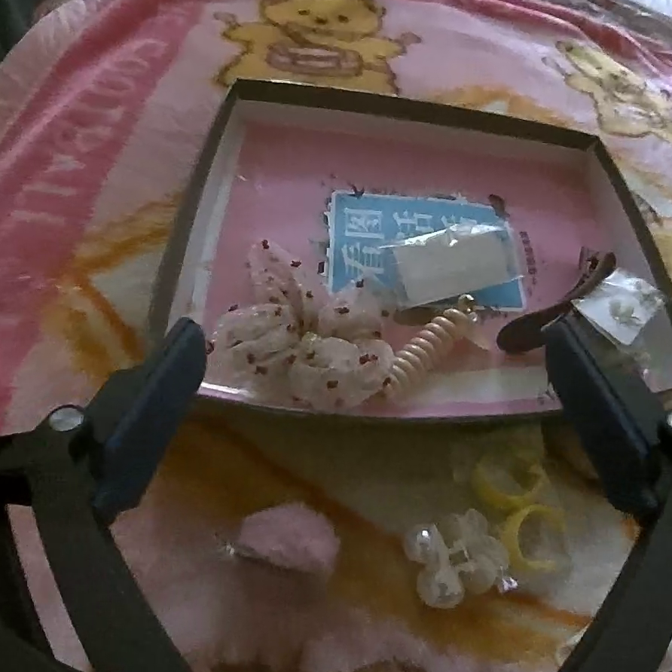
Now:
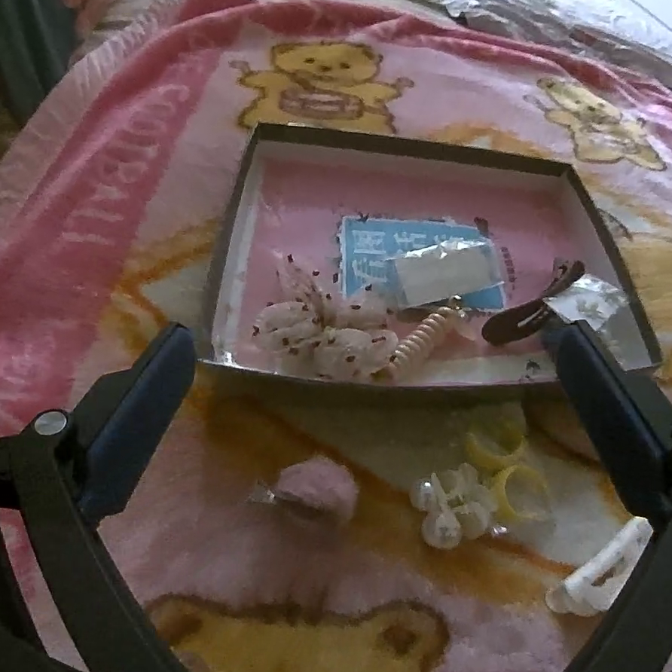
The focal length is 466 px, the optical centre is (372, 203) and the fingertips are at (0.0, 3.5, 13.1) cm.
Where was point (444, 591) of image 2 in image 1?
[439, 650]
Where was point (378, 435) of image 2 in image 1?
[369, 463]
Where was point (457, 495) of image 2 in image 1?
[461, 548]
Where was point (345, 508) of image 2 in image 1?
[322, 569]
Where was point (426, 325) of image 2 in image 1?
[430, 332]
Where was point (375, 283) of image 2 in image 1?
[369, 277]
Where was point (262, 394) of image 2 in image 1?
[227, 415]
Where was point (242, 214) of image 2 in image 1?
[213, 187]
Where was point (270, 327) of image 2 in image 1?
[232, 340]
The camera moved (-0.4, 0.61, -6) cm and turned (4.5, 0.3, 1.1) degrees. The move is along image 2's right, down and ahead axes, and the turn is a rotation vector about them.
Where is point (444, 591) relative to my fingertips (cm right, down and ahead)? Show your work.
In image 1: (439, 650)
Lens distortion: too large to triangulate
Depth by eye ≈ 17.5 cm
Right of the camera ≈ 3.7 cm
Down from the camera ≈ 19.9 cm
From the fingertips = (right, down, depth) − fingertips = (3.7, 19.9, 17.5) − (0.0, 3.5, 13.1) = (3.7, 16.4, 4.4) cm
Would the fingertips close on that exact spot? no
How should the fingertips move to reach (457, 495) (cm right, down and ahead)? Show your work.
In image 1: (461, 548)
Lens distortion: too large to triangulate
Depth by eye ≈ 20.1 cm
Right of the camera ≈ 4.3 cm
Down from the camera ≈ 14.9 cm
From the fingertips = (right, down, depth) − fingertips = (4.3, 14.9, 20.1) − (0.0, 3.5, 13.1) = (4.3, 11.4, 7.0) cm
Would the fingertips close on that exact spot? no
